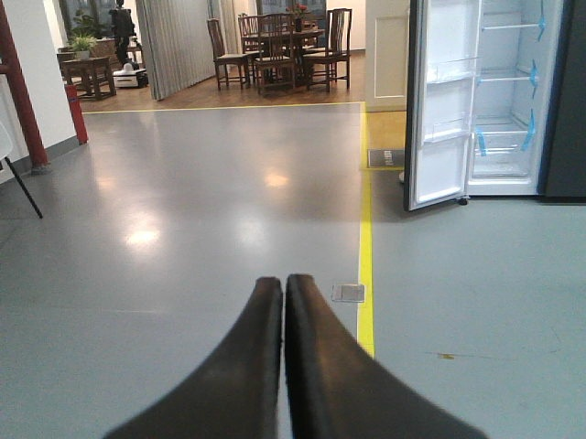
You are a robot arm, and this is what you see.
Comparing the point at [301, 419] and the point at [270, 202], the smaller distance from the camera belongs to the point at [301, 419].
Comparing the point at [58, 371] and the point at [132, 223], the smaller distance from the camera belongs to the point at [58, 371].
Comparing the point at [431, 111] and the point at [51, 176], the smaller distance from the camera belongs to the point at [431, 111].
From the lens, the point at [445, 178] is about 2.3 m away.
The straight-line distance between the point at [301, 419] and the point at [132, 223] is 2.6 m.
